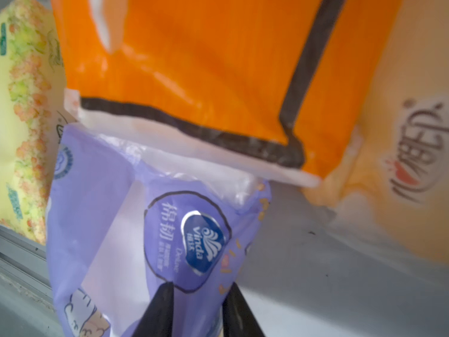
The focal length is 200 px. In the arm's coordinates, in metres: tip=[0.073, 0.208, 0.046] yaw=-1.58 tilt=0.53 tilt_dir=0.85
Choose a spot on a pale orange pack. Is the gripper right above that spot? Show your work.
Pale orange pack: pixel (415, 155)
Going straight down, the gripper lands at: (200, 293)
Offset right in the image ≈ 0.066 m
Offset up in the image ≈ 0.062 m
Image right, in the arm's axes = (cos(yaw), sin(yaw)) = (cos(-1.58), sin(-1.58)) = (-0.009, -1.000)
Image up, in the arm's axes = (-sin(yaw), cos(yaw)) = (1.000, -0.009)
Move = offset right × image right + offset up × image up = 0.066 × (-0.009, -1.000) + 0.062 × (1.000, -0.009) = (0.061, -0.067) m
New position = tip + move = (0.073, 0.208) + (0.061, -0.067) = (0.134, 0.141) m
Distance to move = √(0.061² + (-0.067)²) = 0.091 m
Lined up (within 0.02 m)? 0.091 ≥ 0.02, so no
